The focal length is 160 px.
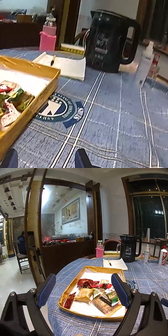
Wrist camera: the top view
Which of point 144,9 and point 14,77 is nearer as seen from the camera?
point 14,77

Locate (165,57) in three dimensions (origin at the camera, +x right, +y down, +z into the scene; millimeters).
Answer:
(850, -298, 1535)

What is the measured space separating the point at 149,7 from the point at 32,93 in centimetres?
172.9

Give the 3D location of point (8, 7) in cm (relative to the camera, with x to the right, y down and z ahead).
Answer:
(-70.7, -80.4, 140.6)

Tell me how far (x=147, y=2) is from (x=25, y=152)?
1.82 metres

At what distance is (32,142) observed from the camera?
0.22 metres

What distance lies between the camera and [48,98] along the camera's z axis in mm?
348

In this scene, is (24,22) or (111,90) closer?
(111,90)

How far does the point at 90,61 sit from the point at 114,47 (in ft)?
0.35

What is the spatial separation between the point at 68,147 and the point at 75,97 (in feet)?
0.55

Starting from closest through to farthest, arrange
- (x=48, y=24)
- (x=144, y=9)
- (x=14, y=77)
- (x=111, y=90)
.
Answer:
(x=14, y=77) < (x=111, y=90) < (x=48, y=24) < (x=144, y=9)

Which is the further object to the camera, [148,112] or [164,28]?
[164,28]

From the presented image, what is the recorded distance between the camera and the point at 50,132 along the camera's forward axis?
25.2cm

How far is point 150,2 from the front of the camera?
1553 millimetres

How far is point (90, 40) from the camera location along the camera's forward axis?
24.88 inches

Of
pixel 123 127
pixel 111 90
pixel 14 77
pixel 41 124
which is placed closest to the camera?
pixel 41 124

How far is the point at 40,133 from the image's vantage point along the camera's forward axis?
0.24 metres

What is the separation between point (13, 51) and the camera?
24.59 inches

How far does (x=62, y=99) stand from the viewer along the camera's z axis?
1.171ft

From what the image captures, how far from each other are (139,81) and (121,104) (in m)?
0.20

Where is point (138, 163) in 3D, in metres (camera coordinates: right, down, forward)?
(0.095, 0.123, 0.236)

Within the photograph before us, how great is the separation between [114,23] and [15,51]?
0.42 m

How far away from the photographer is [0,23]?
4.119 feet
